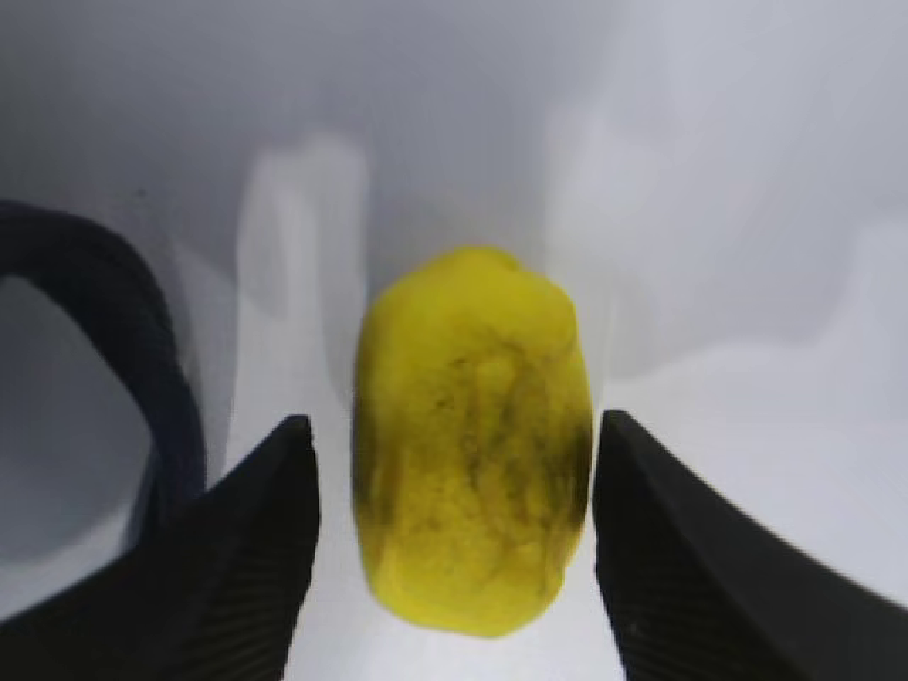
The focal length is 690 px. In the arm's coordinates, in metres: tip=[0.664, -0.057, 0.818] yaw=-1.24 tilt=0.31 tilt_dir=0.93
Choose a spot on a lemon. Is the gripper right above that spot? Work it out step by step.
Lemon: pixel (473, 440)
Spot straight below the gripper: (450, 461)
Gap right in the picture ~ 0.005 m
Gap up in the picture ~ 0.009 m
Picture right, in the arm's axes = (cos(yaw), sin(yaw)) = (cos(-1.24), sin(-1.24)) = (0.325, -0.946)
Picture up, in the arm's axes = (-sin(yaw), cos(yaw)) = (0.946, 0.325)
Move = gap right * picture right + gap up * picture up = 0.005 * (0.325, -0.946) + 0.009 * (0.946, 0.325) = (0.010, -0.002) m
Target = tip + move = (0.664, -0.057) + (0.010, -0.002) = (0.674, -0.059) m
Length of the move = sqrt(0.010**2 + (-0.002)**2) = 0.010 m
Lined up (within 0.02 m)? 0.010 < 0.02, so yes
